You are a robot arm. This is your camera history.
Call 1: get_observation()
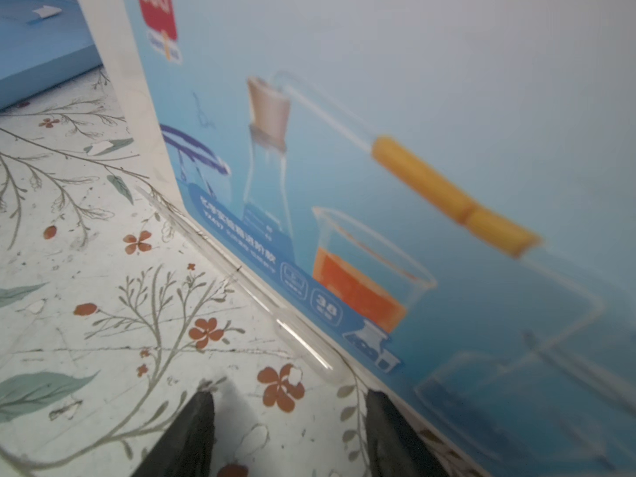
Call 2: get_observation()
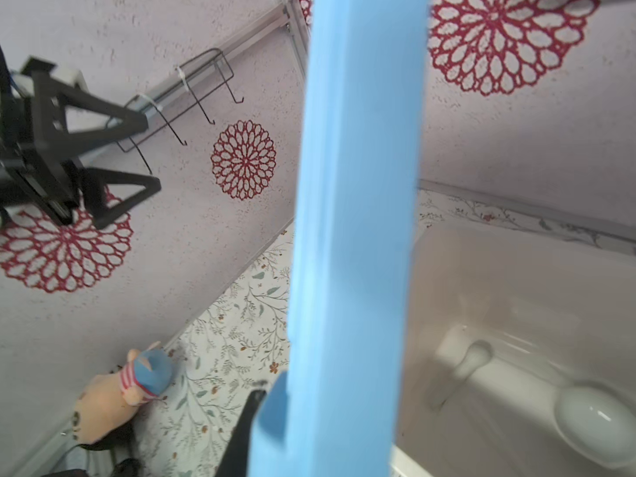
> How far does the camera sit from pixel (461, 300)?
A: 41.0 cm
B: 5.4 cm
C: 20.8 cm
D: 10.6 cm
A: 41.0 cm
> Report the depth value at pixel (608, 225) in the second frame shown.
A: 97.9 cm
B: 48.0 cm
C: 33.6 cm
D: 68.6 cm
B: 48.0 cm
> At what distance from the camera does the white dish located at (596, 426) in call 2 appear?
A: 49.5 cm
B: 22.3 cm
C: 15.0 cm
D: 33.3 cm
D: 33.3 cm
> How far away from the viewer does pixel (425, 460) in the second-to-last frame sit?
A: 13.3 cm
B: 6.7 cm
B: 6.7 cm
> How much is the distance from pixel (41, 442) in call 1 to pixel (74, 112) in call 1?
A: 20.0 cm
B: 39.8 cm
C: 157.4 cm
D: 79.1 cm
A: 20.0 cm
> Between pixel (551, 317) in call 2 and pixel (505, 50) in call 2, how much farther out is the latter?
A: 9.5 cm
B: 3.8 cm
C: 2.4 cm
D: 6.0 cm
A: 9.5 cm
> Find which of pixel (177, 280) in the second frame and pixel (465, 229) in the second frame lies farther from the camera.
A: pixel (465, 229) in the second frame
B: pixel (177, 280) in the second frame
B: pixel (177, 280) in the second frame
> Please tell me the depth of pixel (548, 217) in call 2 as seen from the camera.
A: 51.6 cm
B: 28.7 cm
A: 51.6 cm
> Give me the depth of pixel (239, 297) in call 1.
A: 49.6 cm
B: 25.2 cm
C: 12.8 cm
C: 12.8 cm
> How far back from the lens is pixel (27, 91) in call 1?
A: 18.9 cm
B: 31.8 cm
A: 18.9 cm
